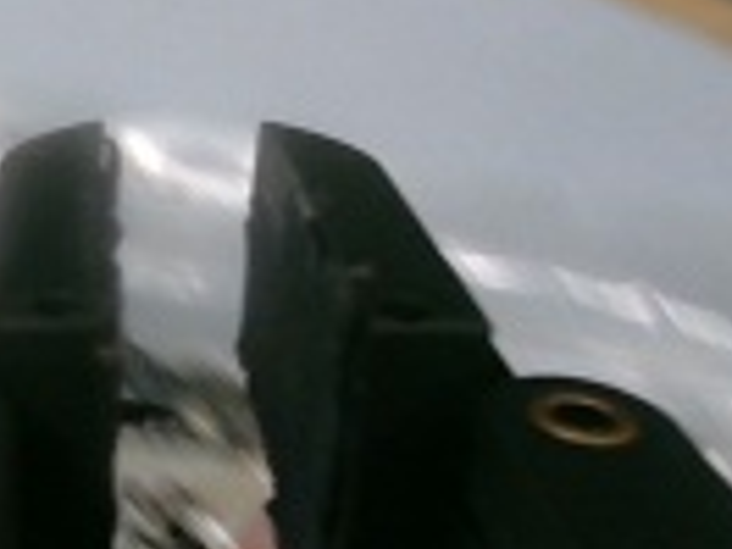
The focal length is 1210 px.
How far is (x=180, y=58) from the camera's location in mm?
280

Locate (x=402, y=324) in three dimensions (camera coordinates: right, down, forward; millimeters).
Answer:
(2, 3, 76)

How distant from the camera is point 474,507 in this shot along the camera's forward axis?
0.247ft

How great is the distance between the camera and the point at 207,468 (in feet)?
0.674

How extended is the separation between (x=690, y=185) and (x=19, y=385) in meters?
0.239

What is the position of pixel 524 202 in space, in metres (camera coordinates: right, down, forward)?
(0.032, -0.016, 0.279)

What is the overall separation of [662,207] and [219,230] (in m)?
0.099

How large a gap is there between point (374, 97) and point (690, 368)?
0.287 feet

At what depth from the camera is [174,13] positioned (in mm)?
288

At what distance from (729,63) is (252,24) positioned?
0.115m

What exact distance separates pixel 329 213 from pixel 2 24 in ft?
0.694

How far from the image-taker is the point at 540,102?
0.975 feet

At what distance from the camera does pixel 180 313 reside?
0.240m

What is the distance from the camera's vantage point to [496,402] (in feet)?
0.252

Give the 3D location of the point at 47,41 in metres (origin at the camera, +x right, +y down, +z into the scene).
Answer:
(-0.074, -0.055, 0.274)

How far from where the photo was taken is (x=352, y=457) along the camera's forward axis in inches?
3.03

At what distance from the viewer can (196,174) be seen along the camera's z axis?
26.3 cm
